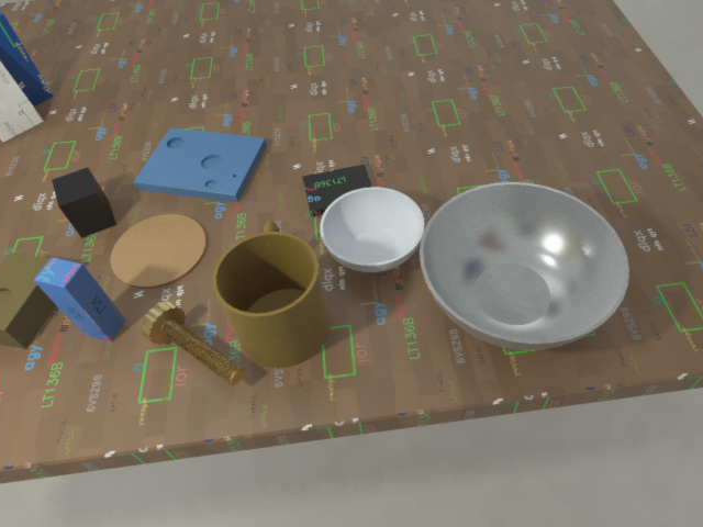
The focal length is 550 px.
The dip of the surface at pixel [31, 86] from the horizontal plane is 90 deg.
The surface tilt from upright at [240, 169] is 89 deg.
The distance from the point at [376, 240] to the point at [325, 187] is 0.092 metres.
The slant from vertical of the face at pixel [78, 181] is 90 deg.
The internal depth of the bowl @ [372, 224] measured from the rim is 0.035 metres.
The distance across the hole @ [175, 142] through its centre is 0.021 metres.
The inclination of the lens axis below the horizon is 52 deg.
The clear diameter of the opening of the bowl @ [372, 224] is 0.095 metres.
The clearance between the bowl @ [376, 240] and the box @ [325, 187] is 0.017 metres.
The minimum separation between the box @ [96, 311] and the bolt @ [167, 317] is 0.037 metres.
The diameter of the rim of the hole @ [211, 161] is 0.024 metres.
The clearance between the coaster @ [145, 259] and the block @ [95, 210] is 0.020 metres.
